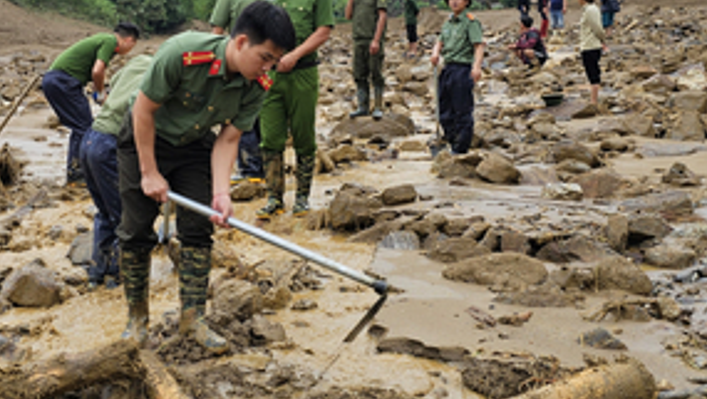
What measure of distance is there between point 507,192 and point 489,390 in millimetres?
4042

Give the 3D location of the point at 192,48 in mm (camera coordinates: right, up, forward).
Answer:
(-730, 681, 3728)

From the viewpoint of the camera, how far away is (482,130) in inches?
426

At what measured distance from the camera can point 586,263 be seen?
531cm

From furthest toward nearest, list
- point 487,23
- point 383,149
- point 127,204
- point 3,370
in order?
point 487,23 → point 383,149 → point 127,204 → point 3,370

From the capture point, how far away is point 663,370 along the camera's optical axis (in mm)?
3902

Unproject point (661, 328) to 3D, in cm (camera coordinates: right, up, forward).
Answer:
(151, -64, 440)

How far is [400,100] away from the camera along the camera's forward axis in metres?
14.5

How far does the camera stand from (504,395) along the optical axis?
11.8 ft

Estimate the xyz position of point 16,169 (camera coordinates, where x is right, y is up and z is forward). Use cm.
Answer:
(-340, 30, 820)

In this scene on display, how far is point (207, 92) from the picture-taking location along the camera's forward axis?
12.6 ft

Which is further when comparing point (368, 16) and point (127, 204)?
point (368, 16)

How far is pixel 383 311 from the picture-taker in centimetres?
468

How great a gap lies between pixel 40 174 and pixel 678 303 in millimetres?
6817

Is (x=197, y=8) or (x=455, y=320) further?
(x=197, y=8)

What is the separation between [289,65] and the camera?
21.1 feet

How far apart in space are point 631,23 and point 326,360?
23.6 metres

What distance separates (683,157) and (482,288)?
460cm

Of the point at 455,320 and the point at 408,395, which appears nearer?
the point at 408,395

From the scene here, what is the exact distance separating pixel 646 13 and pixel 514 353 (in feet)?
86.3

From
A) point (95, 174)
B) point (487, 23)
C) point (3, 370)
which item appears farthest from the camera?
point (487, 23)

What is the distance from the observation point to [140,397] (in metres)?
3.43

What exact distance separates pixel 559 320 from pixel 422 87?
11781mm
